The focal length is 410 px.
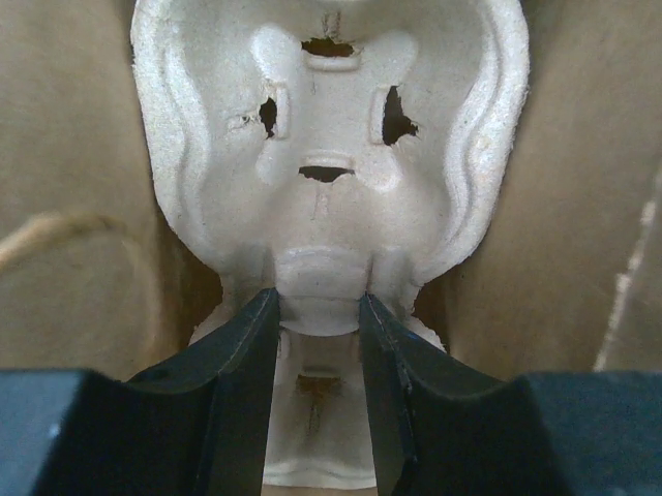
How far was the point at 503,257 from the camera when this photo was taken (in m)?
0.119

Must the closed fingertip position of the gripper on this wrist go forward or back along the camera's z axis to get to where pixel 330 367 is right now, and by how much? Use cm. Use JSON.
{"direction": "forward", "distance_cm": 2.3}

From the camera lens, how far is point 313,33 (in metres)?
0.121

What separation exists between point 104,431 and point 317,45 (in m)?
0.123

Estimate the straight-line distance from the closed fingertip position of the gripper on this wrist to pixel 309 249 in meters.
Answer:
0.024

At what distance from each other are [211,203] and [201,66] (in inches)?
1.59

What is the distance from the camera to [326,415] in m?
0.174

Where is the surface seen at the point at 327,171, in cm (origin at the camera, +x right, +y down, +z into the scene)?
(0.2, -3.0, 14.9)

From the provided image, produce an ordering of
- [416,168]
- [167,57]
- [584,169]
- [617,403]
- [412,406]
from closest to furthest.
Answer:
[617,403] < [412,406] < [584,169] < [167,57] < [416,168]

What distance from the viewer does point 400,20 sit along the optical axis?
11.3 centimetres

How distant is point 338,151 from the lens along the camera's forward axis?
14.7 centimetres

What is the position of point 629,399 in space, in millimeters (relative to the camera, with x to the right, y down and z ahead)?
(25, 12, 32)

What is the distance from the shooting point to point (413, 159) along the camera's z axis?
13.6cm

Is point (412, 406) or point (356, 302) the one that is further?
point (356, 302)

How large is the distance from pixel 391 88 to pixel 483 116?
3.7cm

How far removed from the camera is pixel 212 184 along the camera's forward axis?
5.02 inches

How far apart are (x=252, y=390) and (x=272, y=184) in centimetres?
7.6

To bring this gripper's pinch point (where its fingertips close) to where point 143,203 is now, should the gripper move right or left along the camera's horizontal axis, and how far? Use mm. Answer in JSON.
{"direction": "left", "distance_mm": 52}

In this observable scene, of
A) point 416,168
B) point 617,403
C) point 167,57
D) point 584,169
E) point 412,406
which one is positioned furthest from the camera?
point 416,168

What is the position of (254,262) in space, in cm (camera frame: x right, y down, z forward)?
(-2.3, 0.4, 14.0)

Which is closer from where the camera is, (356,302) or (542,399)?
(542,399)

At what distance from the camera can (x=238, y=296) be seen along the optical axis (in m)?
0.143

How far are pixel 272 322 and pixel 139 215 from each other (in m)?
0.051

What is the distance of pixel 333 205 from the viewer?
0.469 feet

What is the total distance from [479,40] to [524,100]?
2.0 centimetres

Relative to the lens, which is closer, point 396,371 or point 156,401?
point 156,401

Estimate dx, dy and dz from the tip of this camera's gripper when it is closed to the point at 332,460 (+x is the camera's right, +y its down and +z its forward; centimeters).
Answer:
(0.5, 7.0, 2.0)
